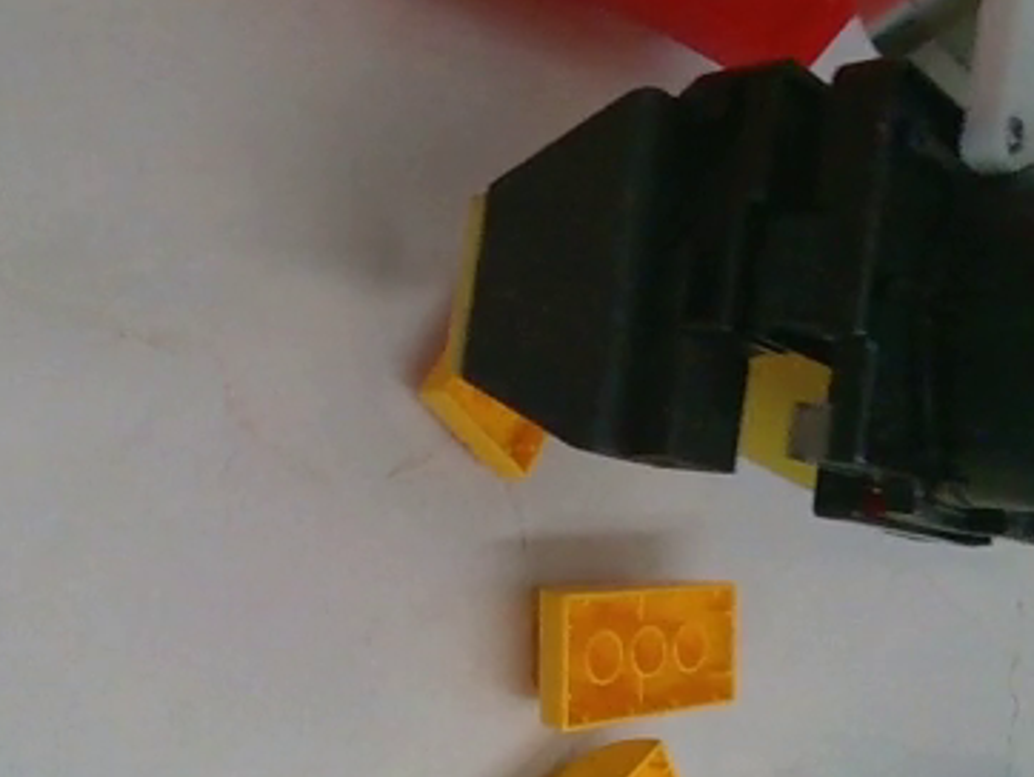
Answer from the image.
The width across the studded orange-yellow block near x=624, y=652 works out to 0.031 m.
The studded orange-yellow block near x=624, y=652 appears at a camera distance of 0.271 m.
